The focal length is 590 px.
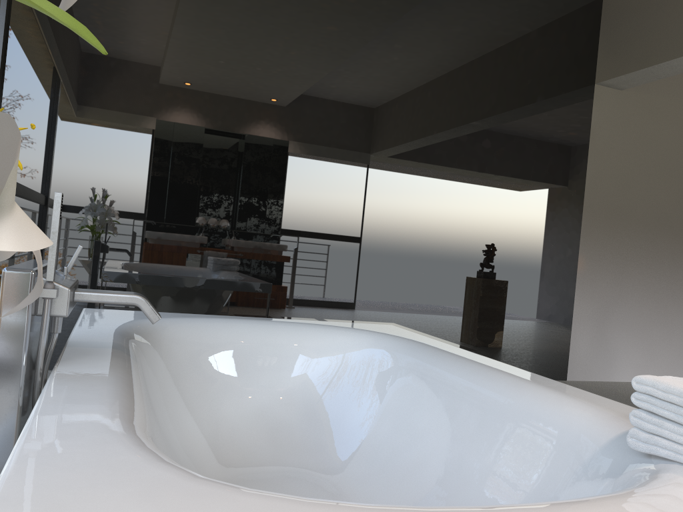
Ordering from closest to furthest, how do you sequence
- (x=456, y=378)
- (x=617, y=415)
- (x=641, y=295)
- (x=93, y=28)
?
(x=617, y=415) → (x=456, y=378) → (x=93, y=28) → (x=641, y=295)

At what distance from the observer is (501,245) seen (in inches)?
171

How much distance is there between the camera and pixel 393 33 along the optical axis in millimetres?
3985

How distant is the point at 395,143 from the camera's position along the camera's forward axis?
402 centimetres

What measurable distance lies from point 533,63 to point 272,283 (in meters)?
2.54

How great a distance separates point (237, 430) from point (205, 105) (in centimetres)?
212

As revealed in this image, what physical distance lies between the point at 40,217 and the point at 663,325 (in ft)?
15.5

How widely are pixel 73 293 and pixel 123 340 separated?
0.37 metres

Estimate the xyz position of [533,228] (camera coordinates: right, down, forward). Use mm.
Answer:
(1441, -163, 4429)

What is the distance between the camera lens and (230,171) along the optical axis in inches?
143

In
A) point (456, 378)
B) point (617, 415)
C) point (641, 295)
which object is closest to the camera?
point (617, 415)

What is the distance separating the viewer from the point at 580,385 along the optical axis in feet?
14.5

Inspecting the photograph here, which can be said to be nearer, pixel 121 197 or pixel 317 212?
pixel 121 197

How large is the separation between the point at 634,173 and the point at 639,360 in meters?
1.52

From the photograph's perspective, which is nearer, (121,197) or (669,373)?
(121,197)

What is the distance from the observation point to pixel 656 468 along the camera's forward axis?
105 cm

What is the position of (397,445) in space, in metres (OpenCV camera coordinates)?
(0.18, 0.65, 1.96)

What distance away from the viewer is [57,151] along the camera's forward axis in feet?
10.8

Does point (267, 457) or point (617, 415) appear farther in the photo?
point (267, 457)

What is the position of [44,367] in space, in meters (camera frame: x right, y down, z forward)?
(-0.70, 0.28, 1.40)

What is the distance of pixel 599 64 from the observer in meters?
4.56

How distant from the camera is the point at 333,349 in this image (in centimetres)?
238

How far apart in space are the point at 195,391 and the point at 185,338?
197mm
